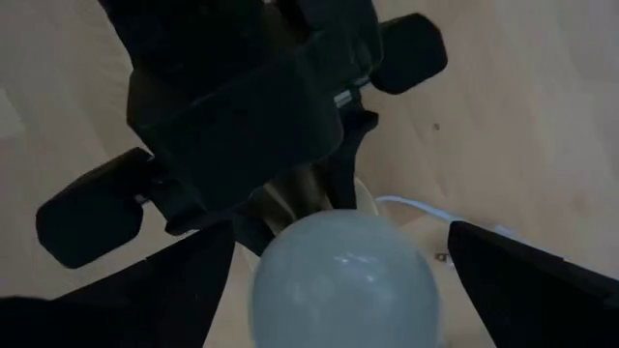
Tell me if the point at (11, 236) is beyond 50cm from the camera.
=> Nope
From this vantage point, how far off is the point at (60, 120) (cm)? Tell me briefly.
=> In camera coordinates, the point at (60, 120) has a depth of 23cm.
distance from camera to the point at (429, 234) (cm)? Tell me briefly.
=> The point at (429, 234) sits 24cm from the camera.
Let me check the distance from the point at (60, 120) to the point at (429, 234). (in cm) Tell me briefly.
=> Taking depth into account, the point at (60, 120) and the point at (429, 234) are 29cm apart.
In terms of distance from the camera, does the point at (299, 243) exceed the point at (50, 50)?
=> Nope
